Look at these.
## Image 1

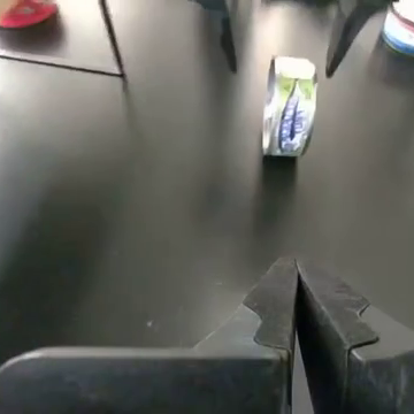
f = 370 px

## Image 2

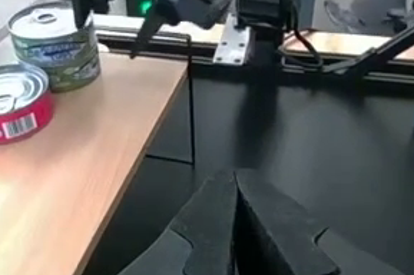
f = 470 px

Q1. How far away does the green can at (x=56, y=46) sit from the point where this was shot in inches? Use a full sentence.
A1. In this image, the depth of the green can at (x=56, y=46) is roughly 18 inches.

